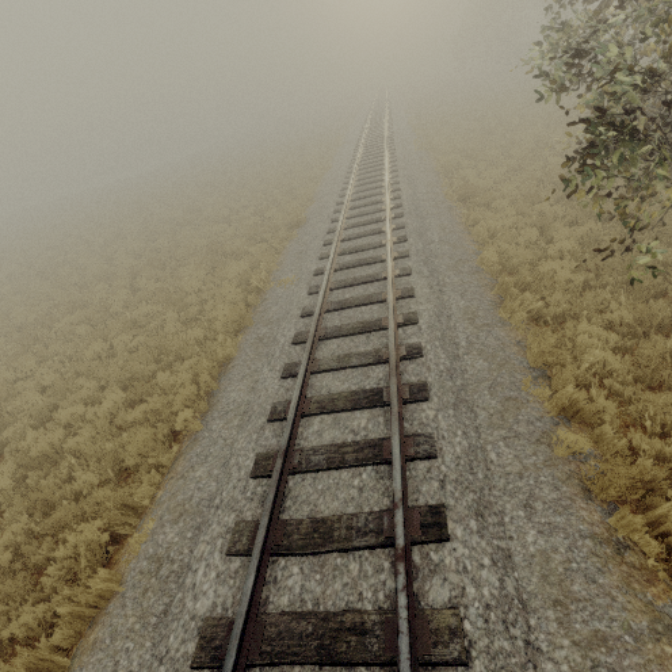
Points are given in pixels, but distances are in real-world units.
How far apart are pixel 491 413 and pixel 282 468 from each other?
9.55ft

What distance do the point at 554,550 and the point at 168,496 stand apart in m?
4.97

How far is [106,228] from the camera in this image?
91.2 ft

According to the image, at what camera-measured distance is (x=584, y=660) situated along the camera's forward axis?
3498mm

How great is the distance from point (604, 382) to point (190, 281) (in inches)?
457

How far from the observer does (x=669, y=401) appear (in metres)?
5.42

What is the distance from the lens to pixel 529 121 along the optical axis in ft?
72.5

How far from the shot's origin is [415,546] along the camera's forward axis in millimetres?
4492

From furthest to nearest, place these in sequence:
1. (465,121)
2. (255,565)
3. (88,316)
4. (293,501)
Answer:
(465,121) > (88,316) > (293,501) > (255,565)

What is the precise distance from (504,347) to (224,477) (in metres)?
4.82

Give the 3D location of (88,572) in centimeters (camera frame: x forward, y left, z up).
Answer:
(581, 331, -315)

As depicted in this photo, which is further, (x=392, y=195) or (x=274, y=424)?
(x=392, y=195)

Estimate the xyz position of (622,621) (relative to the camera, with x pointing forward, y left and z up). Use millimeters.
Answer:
(3674, -2416, -2402)

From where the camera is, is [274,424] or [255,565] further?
[274,424]

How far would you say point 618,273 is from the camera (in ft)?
27.9

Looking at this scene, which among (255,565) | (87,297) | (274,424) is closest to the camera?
(255,565)

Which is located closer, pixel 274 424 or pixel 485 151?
pixel 274 424

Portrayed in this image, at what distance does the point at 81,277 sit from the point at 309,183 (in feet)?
39.1

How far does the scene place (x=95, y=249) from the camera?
23.3m

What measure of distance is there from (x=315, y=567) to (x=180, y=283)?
1221 cm

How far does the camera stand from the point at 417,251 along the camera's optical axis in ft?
36.0
